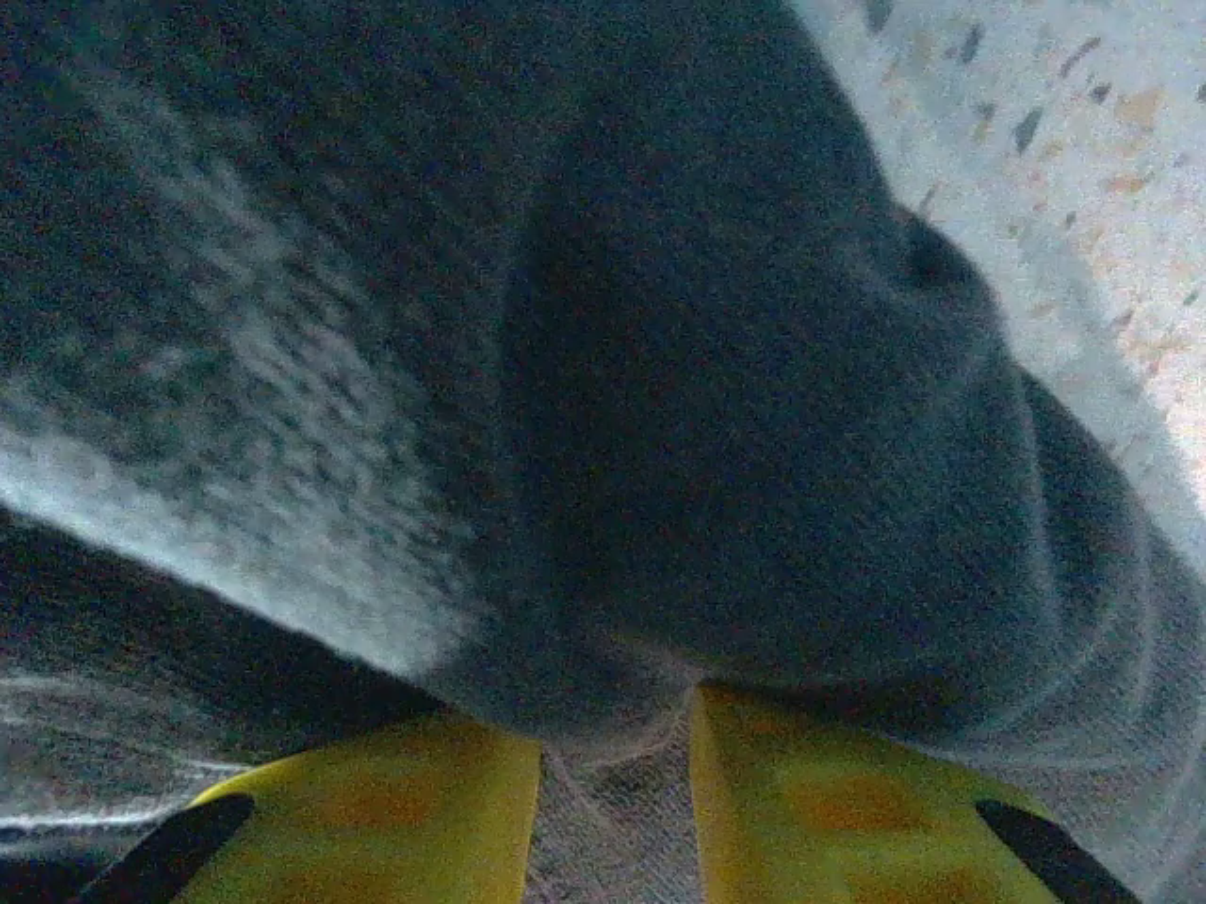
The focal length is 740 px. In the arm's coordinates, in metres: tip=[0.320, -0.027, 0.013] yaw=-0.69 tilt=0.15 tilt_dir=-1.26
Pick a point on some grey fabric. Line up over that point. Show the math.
Grey fabric: pixel (754, 377)
Spot straight below the gripper: (612, 720)
Gap right in the image: about 0.011 m
Gap up in the image: about 0.051 m
Image right, in the arm's axes = (cos(yaw), sin(yaw)) = (cos(-0.69), sin(-0.69)) = (0.771, -0.637)
Image up, in the arm's axes = (-sin(yaw), cos(yaw)) = (0.637, 0.771)
Move = gap right * image right + gap up * image up = 0.011 * (0.771, -0.637) + 0.051 * (0.637, 0.771) = (0.041, 0.032) m
New position = tip + move = (0.320, -0.027) + (0.041, 0.032) = (0.361, 0.005) m
Distance to move = sqrt(0.041^2 + 0.032^2) = 0.052 m
Lined up already (within 0.02 m)? 0.052 >= 0.02, so no
